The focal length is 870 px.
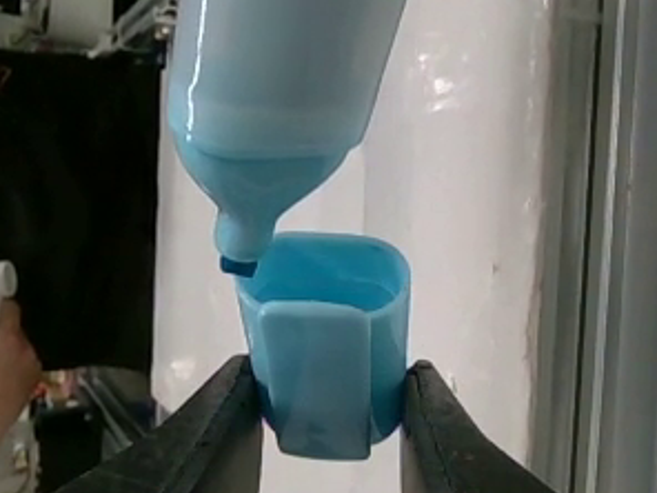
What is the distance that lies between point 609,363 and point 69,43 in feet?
2.747

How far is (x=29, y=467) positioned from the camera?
1.012 m

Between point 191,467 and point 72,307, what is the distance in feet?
3.019

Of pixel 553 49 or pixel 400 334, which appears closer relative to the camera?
pixel 400 334

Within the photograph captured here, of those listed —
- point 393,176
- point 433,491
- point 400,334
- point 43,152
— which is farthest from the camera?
point 43,152

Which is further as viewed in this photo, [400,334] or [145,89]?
[145,89]

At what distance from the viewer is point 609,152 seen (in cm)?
28.0

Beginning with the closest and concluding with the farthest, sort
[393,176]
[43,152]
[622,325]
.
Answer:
1. [622,325]
2. [393,176]
3. [43,152]

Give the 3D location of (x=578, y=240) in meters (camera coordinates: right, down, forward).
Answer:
(0.085, -0.002, 0.293)

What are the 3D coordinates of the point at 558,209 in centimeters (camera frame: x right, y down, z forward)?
(7.9, -1.3, 29.8)

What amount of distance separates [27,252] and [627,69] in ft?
2.615

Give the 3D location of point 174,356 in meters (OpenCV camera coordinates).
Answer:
(-0.136, 0.097, 0.776)

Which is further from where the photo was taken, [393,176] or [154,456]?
[393,176]

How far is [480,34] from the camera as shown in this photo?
0.337 m

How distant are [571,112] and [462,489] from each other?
0.231 m

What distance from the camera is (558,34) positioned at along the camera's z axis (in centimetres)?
29.7

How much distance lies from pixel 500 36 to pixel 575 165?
61mm

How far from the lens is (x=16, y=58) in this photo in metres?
0.951

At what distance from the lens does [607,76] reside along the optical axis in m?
0.285

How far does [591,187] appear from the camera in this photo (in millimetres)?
289

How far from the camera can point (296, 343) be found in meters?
0.119

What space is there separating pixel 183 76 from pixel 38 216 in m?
0.902

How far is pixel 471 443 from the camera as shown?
10.3 cm
